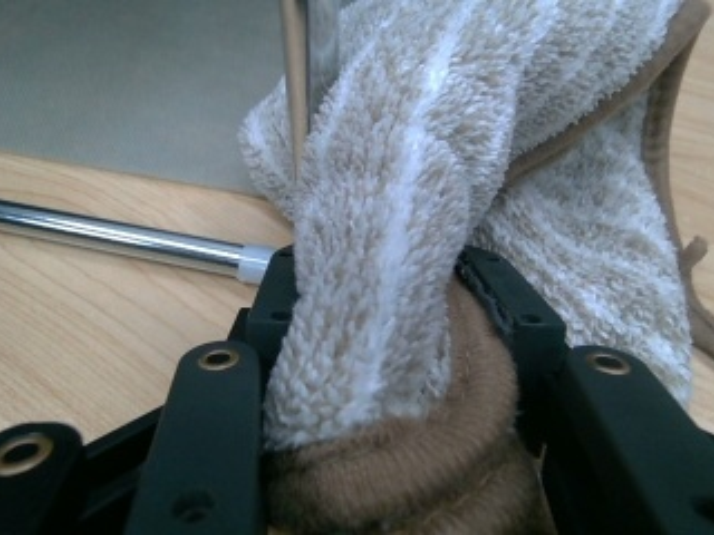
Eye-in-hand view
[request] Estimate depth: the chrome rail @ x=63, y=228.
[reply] Maybe 146 mm.
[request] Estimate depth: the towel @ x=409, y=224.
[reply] Maybe 79 mm.
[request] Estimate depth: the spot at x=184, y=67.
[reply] Maybe 205 mm.
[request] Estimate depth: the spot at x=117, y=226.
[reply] Maybe 147 mm.
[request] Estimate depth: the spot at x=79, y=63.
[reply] Maybe 203 mm.
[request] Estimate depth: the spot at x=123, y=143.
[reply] Maybe 176 mm.
